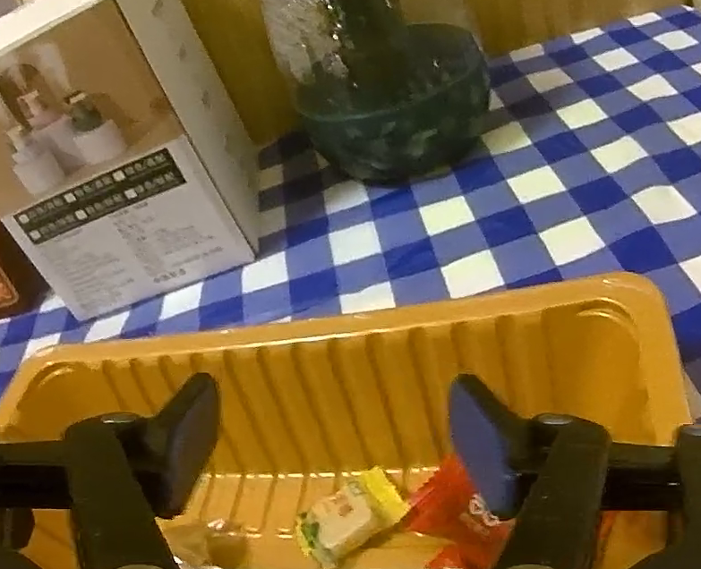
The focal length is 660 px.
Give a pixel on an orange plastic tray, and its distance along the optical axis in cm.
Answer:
(337, 352), 24.3 cm

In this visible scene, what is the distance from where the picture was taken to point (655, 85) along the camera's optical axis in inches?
16.03

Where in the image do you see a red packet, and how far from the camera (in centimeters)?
(453,509), 21.9 centimeters

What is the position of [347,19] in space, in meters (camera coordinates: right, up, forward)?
(-0.001, 0.141, 0.337)

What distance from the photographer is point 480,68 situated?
385 mm

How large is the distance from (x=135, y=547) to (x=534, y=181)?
1.136ft

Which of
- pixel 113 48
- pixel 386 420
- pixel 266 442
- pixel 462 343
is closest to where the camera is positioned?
pixel 462 343

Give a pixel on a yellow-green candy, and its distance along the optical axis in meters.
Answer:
(350, 518), 0.241 meters

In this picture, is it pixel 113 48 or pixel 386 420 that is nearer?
pixel 386 420

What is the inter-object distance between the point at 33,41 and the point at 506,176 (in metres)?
0.276

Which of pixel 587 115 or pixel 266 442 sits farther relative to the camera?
pixel 587 115

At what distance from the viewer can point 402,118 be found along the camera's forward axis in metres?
0.371

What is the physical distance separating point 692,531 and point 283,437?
218 mm

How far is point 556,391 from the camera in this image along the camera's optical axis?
23.0 centimetres

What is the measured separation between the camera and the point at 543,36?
1.613 feet

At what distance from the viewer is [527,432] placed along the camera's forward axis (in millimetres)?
95

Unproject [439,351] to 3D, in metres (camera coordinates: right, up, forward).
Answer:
(0.031, -0.023, 0.232)

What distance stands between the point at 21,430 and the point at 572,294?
23.3 centimetres

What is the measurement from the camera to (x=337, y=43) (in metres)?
0.344

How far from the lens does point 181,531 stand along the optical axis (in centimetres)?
26.7
